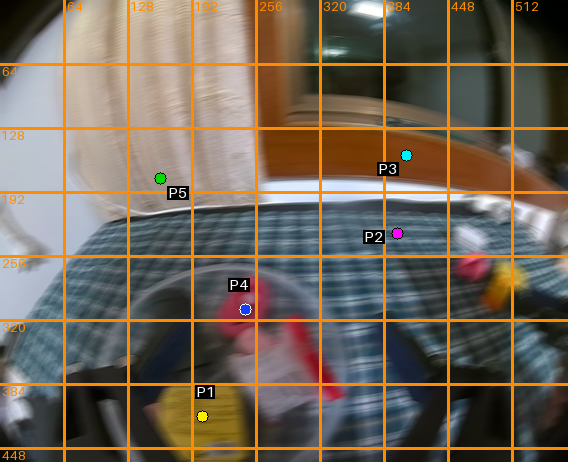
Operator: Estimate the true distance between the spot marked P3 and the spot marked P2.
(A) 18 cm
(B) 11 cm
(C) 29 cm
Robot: (A)
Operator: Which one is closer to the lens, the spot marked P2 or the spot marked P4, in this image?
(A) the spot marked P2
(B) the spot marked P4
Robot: (B)
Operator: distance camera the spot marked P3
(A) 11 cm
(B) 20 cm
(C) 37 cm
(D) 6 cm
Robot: (C)
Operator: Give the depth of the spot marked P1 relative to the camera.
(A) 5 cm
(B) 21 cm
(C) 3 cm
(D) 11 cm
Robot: (D)
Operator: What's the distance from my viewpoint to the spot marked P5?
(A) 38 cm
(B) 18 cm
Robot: (A)
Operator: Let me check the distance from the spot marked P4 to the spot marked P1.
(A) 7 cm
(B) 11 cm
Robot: (B)
